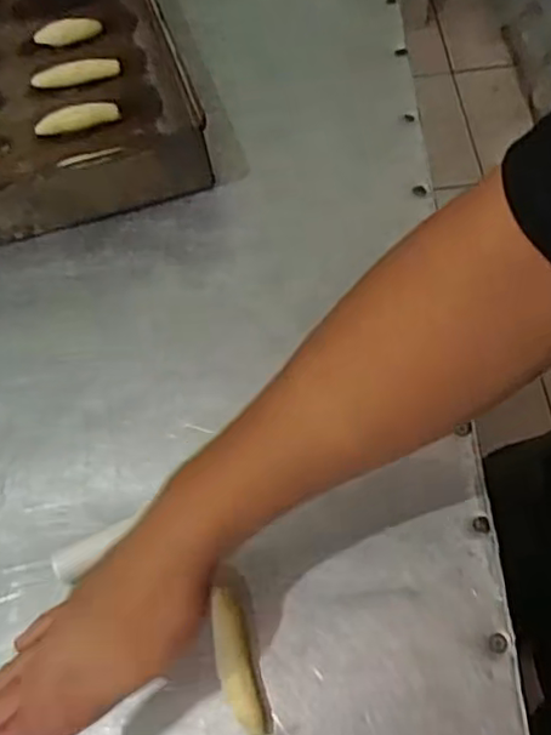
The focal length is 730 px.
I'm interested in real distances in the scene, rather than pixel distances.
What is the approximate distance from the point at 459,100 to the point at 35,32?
136.3cm

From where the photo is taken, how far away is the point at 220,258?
53.3 centimetres

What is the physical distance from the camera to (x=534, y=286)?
0.952 feet

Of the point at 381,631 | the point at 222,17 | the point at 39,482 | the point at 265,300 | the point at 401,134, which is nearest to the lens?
the point at 381,631

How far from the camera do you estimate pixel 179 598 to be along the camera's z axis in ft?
1.062

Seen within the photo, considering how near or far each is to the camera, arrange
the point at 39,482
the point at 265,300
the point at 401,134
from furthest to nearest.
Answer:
the point at 401,134
the point at 265,300
the point at 39,482

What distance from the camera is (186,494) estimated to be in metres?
0.336

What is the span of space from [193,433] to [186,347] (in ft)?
0.209

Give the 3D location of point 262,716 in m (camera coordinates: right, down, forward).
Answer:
(-0.006, 0.181, 0.374)

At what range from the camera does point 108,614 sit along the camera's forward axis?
33.2cm

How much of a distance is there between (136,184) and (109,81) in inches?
6.23

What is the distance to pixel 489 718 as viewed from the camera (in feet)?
1.201

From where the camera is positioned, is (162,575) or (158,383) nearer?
(162,575)

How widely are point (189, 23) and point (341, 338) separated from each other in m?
0.478

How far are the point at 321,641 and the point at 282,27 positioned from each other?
53.6 centimetres

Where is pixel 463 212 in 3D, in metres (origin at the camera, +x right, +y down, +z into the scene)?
(0.076, -0.063, 0.296)

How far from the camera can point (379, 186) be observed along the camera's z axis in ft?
1.854

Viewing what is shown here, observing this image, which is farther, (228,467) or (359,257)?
(359,257)

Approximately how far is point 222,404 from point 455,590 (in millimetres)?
181

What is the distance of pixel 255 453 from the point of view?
12.66 inches

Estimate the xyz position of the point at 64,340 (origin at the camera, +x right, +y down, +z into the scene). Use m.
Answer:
(-0.143, -0.018, 0.504)

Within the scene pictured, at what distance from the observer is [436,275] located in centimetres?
29.6

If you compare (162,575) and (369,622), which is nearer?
(162,575)
